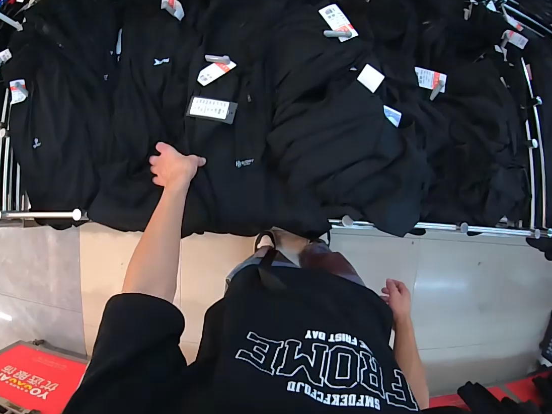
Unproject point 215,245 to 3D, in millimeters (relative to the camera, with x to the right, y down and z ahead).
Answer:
(-275, 178, 1388)

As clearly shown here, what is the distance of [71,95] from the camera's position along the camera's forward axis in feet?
2.009

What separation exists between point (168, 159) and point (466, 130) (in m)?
0.645

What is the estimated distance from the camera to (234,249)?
1390 mm

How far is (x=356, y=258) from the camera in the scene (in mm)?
1431

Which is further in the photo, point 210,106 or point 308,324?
point 210,106

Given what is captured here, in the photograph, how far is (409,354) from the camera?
19.56 inches

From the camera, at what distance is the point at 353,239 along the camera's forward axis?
1389 millimetres

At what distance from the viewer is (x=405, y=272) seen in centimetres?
141.1

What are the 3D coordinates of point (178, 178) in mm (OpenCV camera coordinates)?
(-164, -50, 508)

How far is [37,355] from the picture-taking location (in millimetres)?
1127

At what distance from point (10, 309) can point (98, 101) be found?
5.290ft

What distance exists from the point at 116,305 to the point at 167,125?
1.583 feet

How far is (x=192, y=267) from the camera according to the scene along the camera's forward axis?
1.372m

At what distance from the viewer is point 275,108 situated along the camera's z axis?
63.4cm

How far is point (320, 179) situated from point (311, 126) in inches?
4.04

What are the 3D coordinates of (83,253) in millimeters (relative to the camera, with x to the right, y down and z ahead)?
(-985, 229, 1368)

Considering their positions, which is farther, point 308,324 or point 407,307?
point 407,307

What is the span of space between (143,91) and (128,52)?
13.8 cm

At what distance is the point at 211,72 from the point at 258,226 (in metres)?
0.357

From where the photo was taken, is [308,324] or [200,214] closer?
[308,324]
